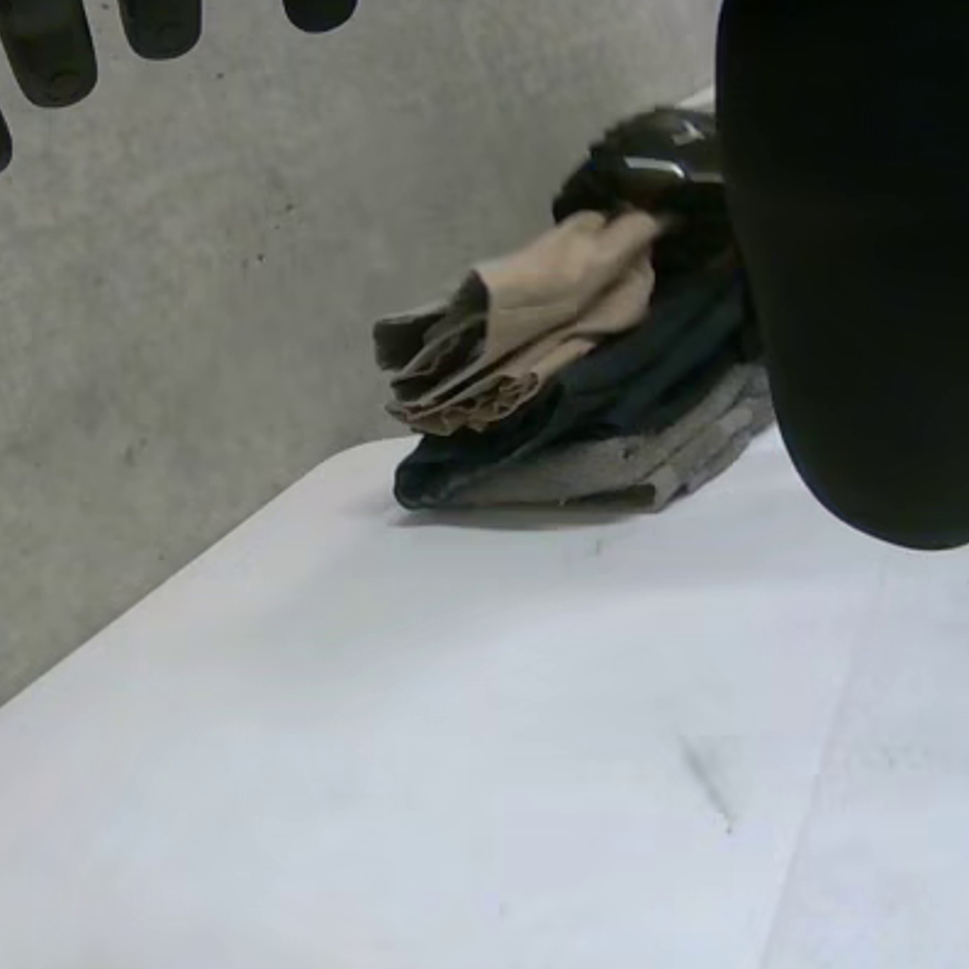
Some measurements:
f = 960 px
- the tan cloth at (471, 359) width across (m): 0.072
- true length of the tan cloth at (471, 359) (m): 0.186
